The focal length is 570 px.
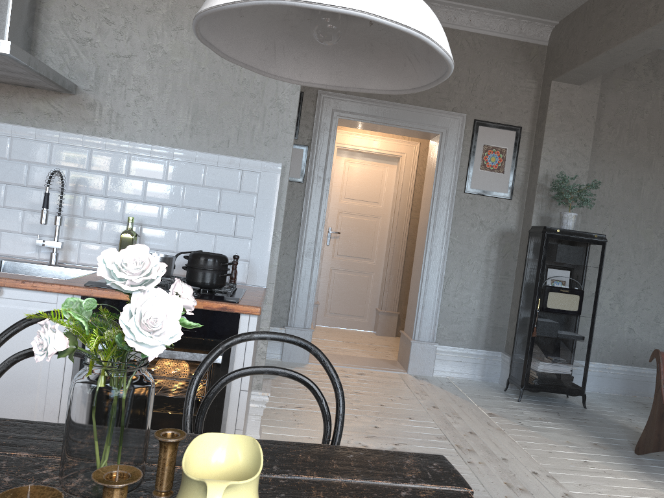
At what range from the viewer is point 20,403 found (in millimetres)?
2266

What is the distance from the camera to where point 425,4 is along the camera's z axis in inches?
29.4

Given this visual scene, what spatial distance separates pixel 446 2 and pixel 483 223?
6.44 feet

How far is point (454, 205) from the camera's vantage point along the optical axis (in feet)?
17.2

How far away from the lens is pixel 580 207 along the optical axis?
518cm

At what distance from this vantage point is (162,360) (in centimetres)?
231

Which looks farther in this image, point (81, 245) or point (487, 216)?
point (487, 216)

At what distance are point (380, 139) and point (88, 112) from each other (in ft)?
14.3

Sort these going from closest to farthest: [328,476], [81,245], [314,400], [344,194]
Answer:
[328,476] < [81,245] < [314,400] < [344,194]

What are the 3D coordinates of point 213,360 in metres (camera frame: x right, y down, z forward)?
(-0.36, 0.28, 1.44)

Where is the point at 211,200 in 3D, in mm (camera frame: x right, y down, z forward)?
(-762, -253, 3004)

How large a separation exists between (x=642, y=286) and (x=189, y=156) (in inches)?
176

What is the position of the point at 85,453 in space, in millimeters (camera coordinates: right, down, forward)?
(-423, 320, 897)

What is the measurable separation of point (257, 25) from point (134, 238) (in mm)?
2173

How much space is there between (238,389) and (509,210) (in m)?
3.63

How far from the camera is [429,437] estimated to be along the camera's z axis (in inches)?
141

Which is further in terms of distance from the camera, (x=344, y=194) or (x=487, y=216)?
(x=344, y=194)

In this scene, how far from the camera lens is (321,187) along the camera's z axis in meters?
5.06

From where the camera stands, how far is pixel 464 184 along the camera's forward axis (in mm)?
5243

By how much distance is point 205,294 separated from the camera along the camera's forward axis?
2.37m

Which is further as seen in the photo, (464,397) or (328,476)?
(464,397)

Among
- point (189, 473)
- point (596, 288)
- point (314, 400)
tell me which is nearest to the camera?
point (189, 473)

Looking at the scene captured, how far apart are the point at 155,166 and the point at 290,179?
2.14 m
